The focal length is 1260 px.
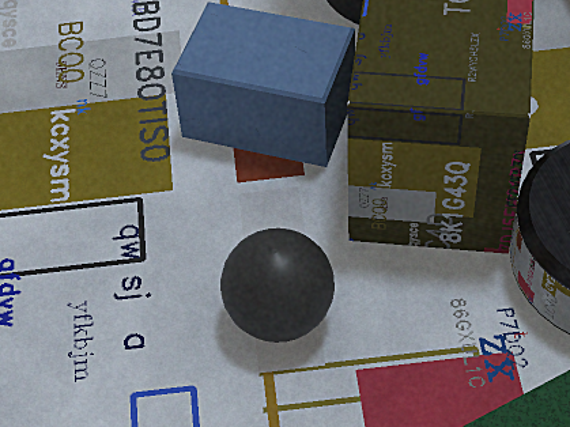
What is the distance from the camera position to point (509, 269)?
49.9 centimetres

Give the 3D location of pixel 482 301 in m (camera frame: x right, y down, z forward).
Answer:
(0.076, 0.034, 0.491)

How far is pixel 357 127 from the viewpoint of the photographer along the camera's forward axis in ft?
1.499

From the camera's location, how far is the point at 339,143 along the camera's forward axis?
1.787 feet

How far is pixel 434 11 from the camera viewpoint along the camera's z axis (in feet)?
1.560

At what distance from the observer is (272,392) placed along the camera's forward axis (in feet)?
1.541

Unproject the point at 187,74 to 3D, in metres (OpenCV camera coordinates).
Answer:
(-0.040, -0.057, 0.517)

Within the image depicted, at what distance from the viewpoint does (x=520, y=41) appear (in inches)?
18.25

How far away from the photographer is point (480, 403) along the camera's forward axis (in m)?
0.463

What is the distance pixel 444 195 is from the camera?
48.0cm
